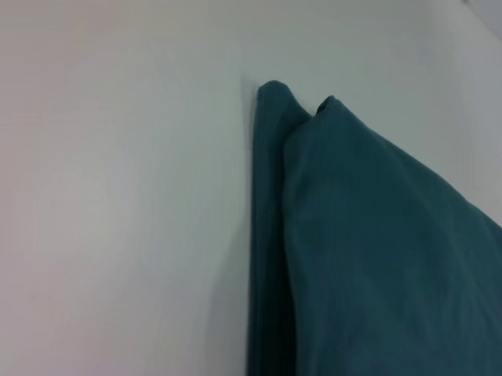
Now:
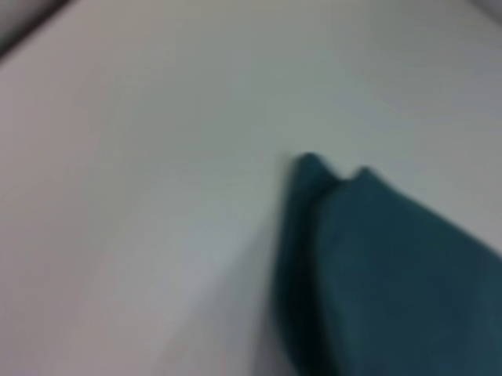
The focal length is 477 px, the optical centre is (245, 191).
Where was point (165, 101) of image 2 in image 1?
out of view
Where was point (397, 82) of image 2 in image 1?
out of view
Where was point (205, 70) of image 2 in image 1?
out of view
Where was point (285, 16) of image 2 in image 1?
out of view
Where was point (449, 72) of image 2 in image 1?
out of view
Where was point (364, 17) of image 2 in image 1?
out of view
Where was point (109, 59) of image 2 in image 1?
out of view
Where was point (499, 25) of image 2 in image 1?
out of view
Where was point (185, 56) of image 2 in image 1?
out of view
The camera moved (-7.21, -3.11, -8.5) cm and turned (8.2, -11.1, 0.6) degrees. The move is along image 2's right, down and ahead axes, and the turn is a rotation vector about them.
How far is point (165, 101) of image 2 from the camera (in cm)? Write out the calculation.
Same point in image 1: out of view, so can't triangulate
Estimated depth ≈ 31.2 cm
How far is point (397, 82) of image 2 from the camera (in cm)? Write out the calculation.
Same point in image 1: out of view, so can't triangulate
Estimated depth ≈ 51.8 cm
